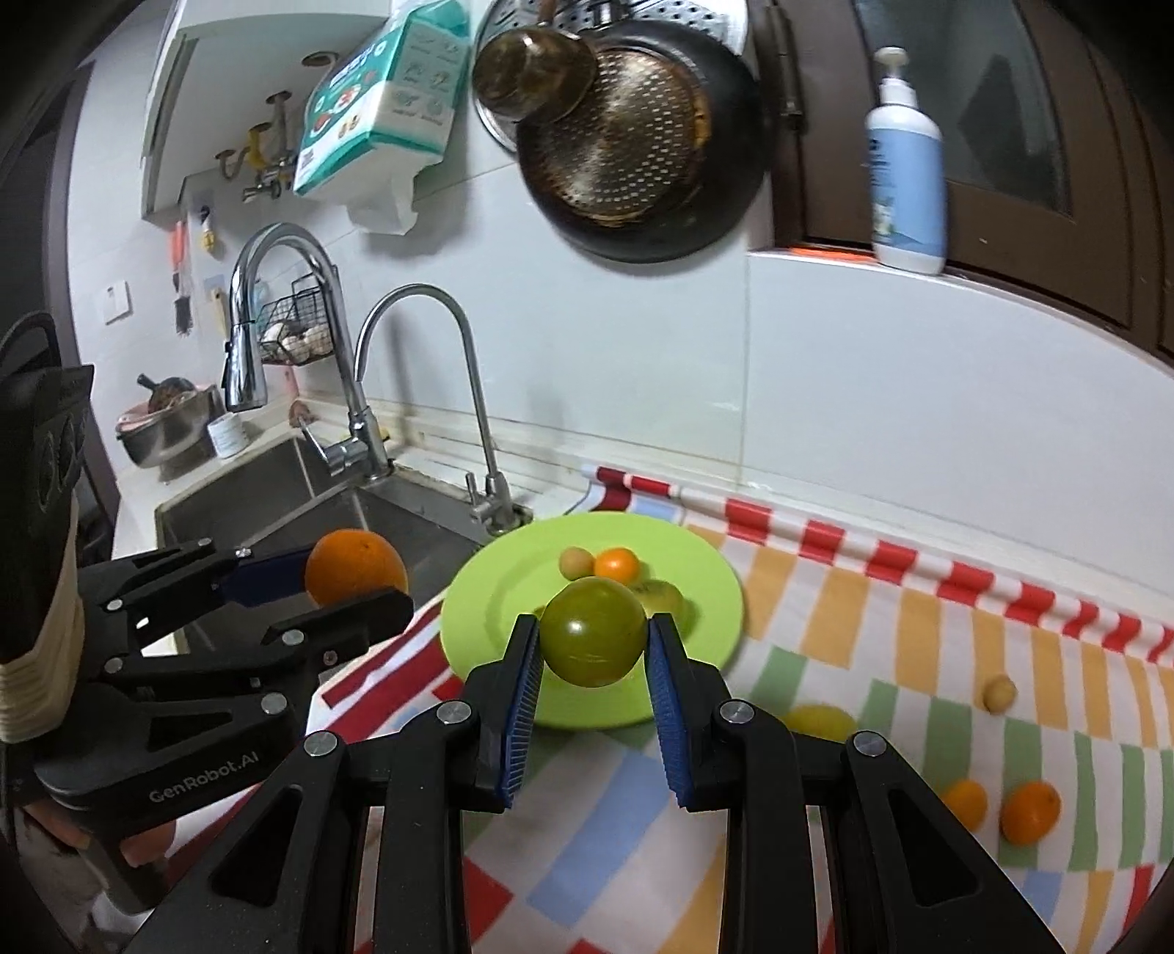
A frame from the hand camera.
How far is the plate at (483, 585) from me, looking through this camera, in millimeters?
354 millimeters
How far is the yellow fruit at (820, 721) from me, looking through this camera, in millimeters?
234 millimeters
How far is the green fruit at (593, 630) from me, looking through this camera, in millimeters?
108 millimeters
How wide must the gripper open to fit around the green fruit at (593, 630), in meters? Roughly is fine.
0.03 meters
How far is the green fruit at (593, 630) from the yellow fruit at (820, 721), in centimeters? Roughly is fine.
22 centimeters
